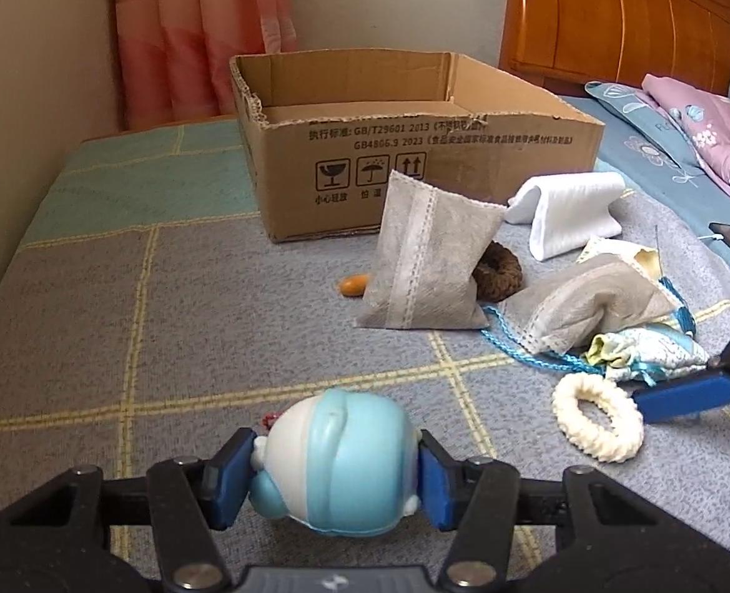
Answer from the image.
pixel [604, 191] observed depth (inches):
11
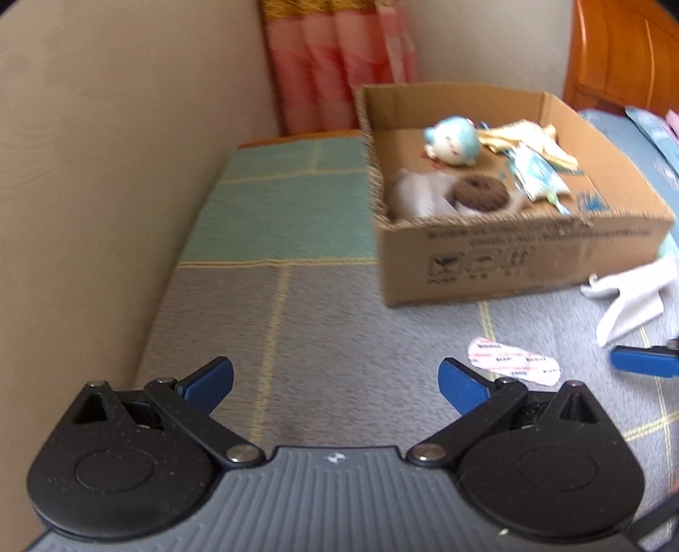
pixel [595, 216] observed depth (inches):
5
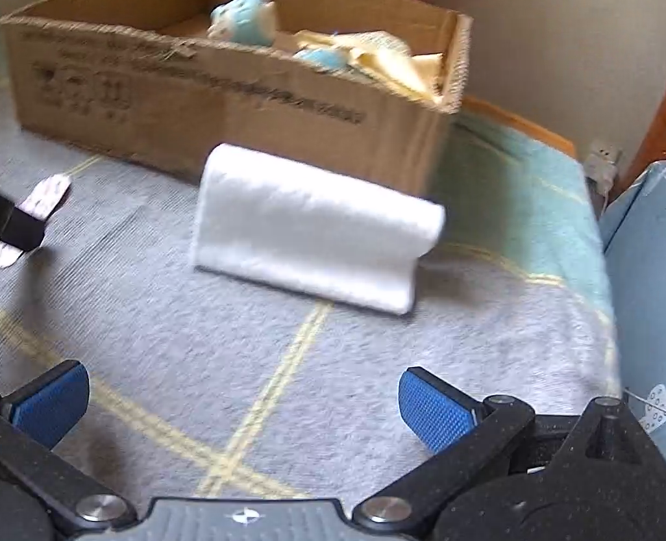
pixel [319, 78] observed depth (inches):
7
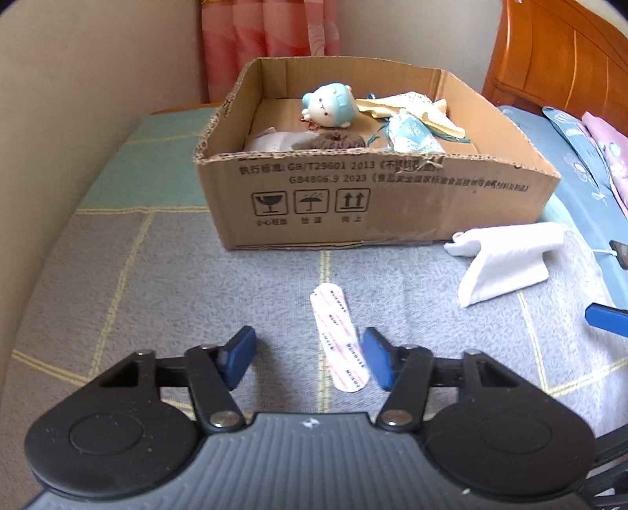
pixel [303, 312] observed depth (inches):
7
